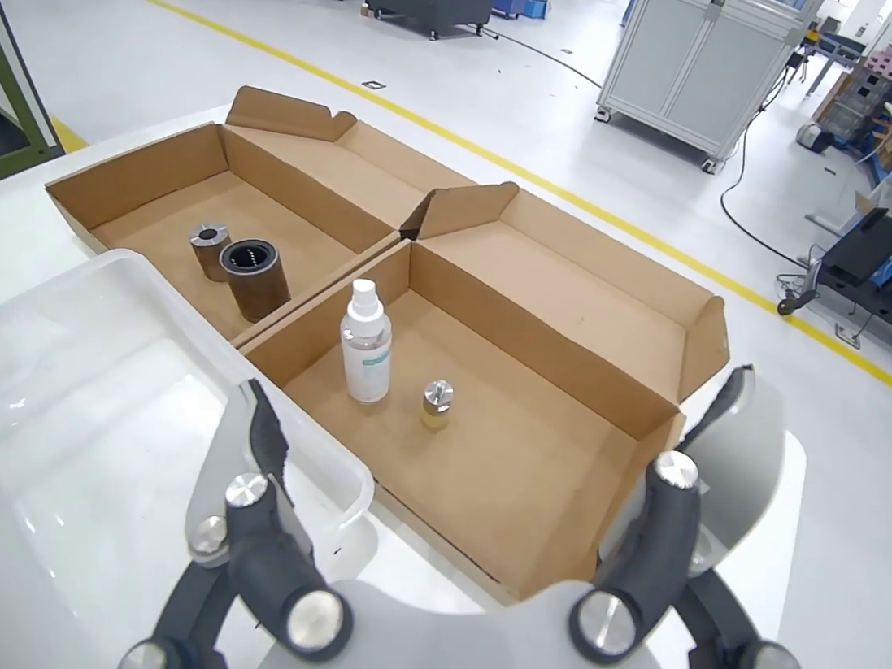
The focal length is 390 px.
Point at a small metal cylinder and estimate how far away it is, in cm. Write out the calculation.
Position in the image: (206, 248)
Edge pixels: (208, 278), (210, 225)
Size in pixels = √((210 - 208)² + (278 - 225)²) = 53 px
Actual size ≈ 5.6 cm
Depth = focal length · actual size / size in pixels = 390 · 5.6 / 53 = 41.2 cm
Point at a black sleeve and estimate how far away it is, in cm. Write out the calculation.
Position in the image: (253, 278)
Edge pixels: (231, 288), (282, 266)
Size in pixels = √((282 - 231)² + (288 - 266)²) = 56 px
Actual size ≈ 5.1 cm
Depth = focal length · actual size / size in pixels = 390 · 5.1 / 56 = 35.5 cm
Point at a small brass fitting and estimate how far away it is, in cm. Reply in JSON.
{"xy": [437, 406], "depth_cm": 33.6}
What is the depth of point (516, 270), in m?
0.45
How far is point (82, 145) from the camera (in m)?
1.40
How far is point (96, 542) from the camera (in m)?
0.27
